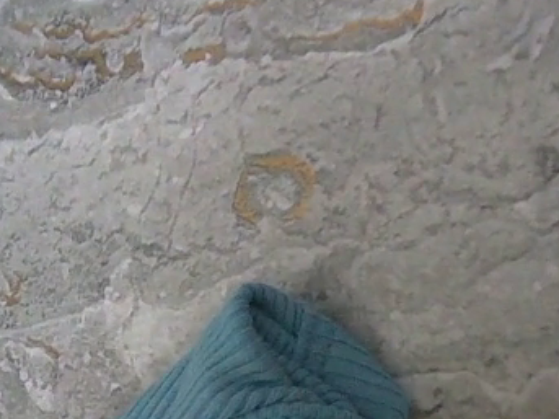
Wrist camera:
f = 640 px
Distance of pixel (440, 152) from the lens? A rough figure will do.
about 9 centimeters

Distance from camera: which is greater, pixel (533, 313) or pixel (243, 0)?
pixel (243, 0)

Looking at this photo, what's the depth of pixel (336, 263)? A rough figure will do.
about 9 centimeters

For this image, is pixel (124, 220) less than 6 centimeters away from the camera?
no

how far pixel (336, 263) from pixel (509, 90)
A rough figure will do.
about 3 centimeters

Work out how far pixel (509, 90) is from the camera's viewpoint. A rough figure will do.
about 8 centimeters

